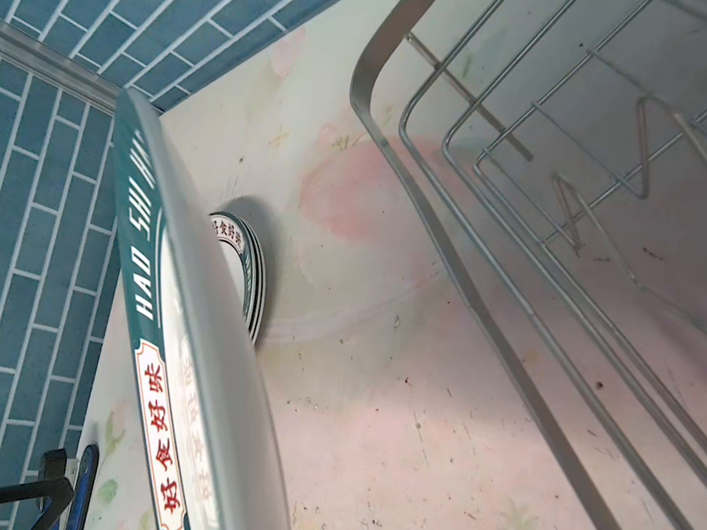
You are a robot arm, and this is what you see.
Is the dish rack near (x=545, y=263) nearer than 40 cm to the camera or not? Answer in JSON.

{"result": true}

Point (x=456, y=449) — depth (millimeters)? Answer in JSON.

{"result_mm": 270}

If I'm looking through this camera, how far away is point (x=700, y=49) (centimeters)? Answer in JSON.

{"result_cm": 25.6}

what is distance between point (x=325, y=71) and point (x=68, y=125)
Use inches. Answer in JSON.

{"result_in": 18.1}

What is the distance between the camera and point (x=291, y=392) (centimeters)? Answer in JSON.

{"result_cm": 36.0}

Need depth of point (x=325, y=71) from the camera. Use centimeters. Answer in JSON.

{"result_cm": 44.5}

